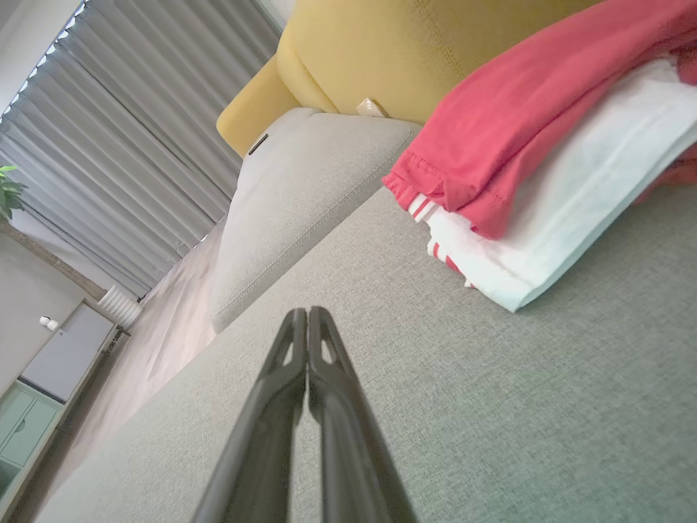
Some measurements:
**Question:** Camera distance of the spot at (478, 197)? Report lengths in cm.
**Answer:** 19.8 centimetres

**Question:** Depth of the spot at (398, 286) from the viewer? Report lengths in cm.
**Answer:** 26.1 centimetres

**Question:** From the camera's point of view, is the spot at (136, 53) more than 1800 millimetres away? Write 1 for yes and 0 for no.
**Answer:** 1

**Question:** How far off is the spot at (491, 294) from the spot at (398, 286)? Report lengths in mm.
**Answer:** 76 millimetres

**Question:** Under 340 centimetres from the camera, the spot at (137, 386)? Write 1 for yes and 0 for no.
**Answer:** 1

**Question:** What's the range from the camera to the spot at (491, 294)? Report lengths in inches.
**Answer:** 7.7 inches

